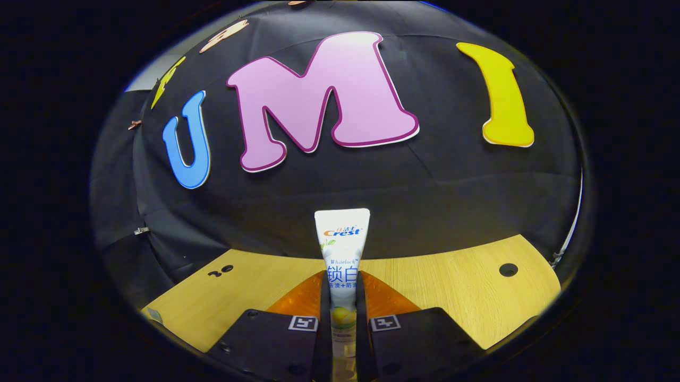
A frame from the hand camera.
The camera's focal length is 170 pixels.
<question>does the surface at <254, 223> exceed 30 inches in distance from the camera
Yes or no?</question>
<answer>No.</answer>
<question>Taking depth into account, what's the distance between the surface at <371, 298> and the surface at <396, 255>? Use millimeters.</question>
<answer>Around 357 millimeters, point to point.</answer>
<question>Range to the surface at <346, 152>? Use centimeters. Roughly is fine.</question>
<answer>It's roughly 29 centimeters from the lens.</answer>
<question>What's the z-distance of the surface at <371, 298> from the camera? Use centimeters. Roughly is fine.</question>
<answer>9 centimeters from the camera.</answer>
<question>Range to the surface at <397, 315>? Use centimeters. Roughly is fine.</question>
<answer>The surface at <397, 315> sits about 6 centimeters away.</answer>
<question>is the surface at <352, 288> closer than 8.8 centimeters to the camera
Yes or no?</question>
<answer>No.</answer>
